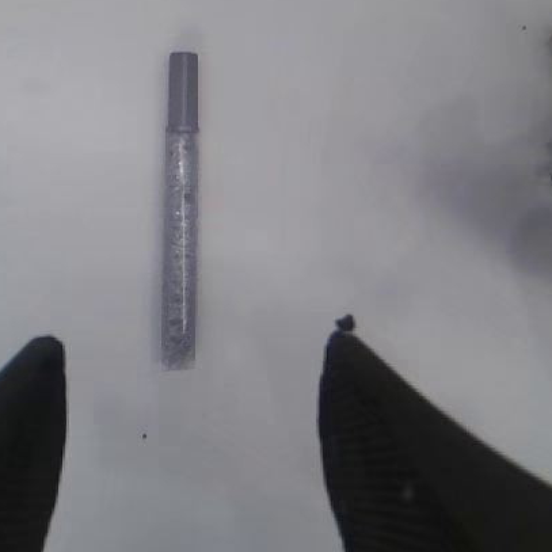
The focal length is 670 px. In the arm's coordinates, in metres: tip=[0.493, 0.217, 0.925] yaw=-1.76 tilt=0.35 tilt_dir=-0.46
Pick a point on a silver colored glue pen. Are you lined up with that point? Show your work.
Silver colored glue pen: pixel (182, 130)
Where the gripper would land: (152, 279)
Offset right in the picture ≈ 0.011 m
Offset up in the picture ≈ 0.061 m
Picture right, in the arm's axes = (cos(yaw), sin(yaw)) = (cos(-1.76), sin(-1.76)) = (-0.188, -0.982)
Picture up, in the arm's axes = (-sin(yaw), cos(yaw)) = (0.982, -0.188)
Move = offset right × picture right + offset up × picture up = 0.011 × (-0.188, -0.982) + 0.061 × (0.982, -0.188) = (0.058, -0.022) m
New position = tip + move = (0.493, 0.217) + (0.058, -0.022) = (0.551, 0.195) m
Distance to move = √(0.058² + (-0.022)²) = 0.062 m
Lined up (within 0.02 m)? 0.062 ≥ 0.02, so no
